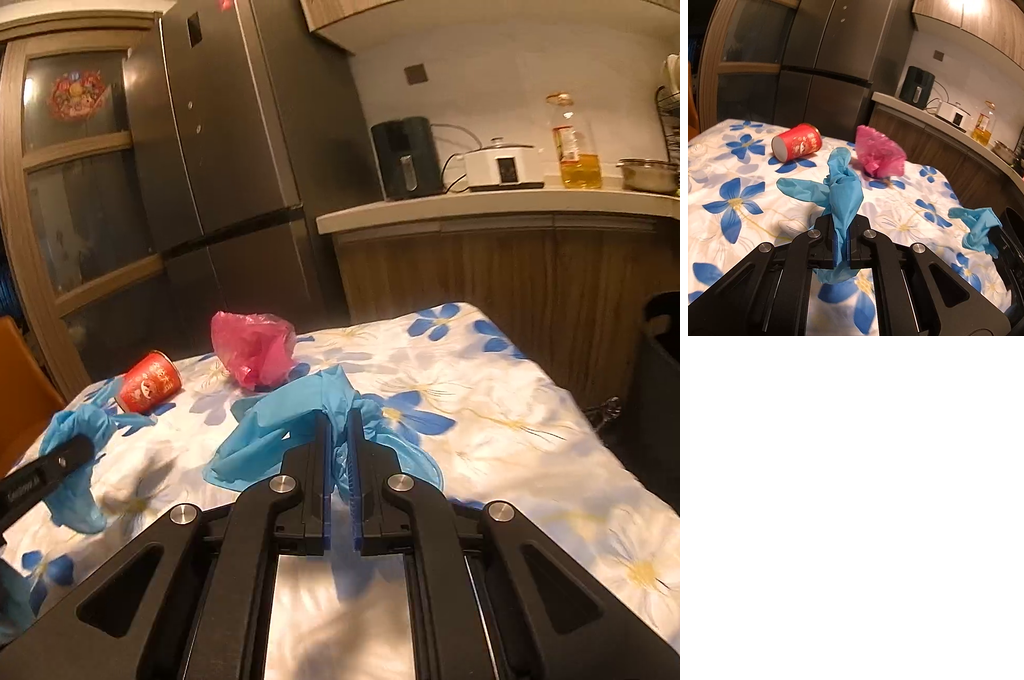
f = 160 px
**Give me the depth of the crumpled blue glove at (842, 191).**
Roughly 10.1cm

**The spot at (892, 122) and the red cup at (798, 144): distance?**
Roughly 70.8cm

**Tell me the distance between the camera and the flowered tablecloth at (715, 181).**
Roughly 17.0cm

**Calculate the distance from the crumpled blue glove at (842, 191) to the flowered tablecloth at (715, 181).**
Roughly 21.7cm

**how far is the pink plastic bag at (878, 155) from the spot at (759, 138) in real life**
Roughly 27.9cm

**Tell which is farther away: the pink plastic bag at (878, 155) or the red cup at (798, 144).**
The pink plastic bag

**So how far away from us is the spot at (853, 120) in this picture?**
Roughly 82.4cm

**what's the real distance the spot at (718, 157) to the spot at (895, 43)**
Roughly 106.6cm

